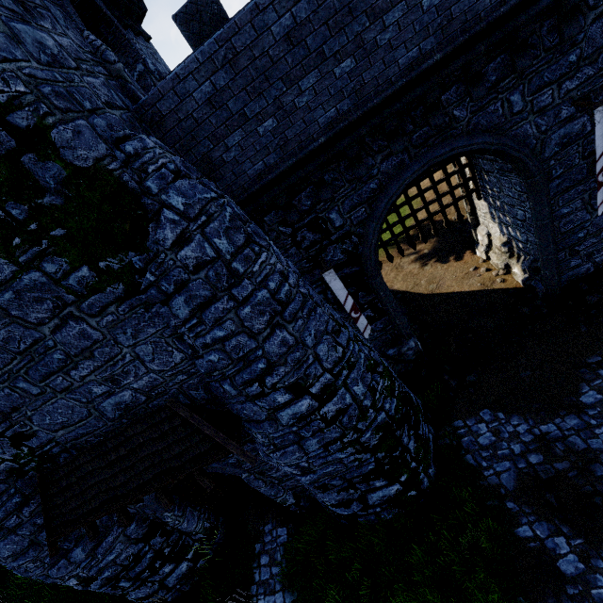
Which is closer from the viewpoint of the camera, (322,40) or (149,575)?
(322,40)

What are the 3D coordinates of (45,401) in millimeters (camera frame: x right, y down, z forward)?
(-5293, 2076, 6238)

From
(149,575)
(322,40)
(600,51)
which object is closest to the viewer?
(322,40)

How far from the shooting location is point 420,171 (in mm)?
7477

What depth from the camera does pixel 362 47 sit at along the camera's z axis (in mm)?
5832

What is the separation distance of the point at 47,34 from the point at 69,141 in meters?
2.20

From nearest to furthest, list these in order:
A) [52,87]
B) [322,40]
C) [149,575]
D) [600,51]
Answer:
[52,87] < [322,40] < [600,51] < [149,575]

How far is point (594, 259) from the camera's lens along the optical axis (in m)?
9.85

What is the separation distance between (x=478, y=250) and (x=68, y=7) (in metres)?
14.9

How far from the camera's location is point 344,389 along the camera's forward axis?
252 inches

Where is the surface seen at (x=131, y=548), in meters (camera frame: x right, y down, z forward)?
(-5.08, 7.38, 9.00)

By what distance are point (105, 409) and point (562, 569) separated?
10.1 meters

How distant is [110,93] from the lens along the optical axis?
5.41 metres

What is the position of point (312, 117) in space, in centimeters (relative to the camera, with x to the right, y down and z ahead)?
(23, -390, 638)

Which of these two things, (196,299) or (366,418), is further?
(366,418)

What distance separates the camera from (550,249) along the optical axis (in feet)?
30.1

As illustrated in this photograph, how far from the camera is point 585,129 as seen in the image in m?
7.59

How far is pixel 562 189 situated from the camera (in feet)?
27.6

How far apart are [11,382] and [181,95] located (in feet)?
21.3

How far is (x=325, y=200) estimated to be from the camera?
7.65 m

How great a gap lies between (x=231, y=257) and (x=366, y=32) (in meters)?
5.04

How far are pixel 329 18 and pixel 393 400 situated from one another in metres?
8.10

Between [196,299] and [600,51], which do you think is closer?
[196,299]
